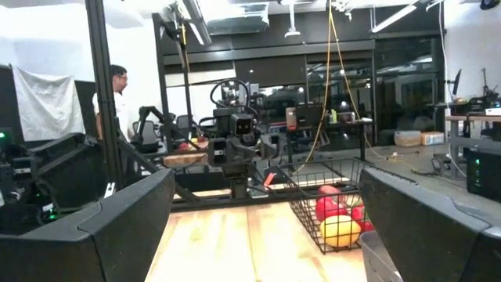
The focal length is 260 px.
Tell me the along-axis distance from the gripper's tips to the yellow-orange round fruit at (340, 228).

11.9 in

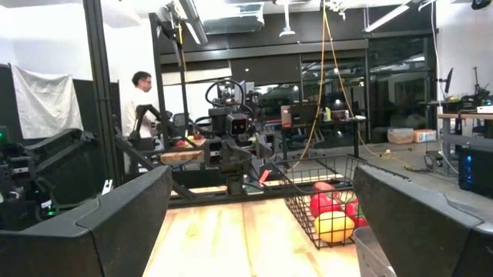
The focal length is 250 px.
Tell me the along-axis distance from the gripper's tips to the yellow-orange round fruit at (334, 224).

11.8 in

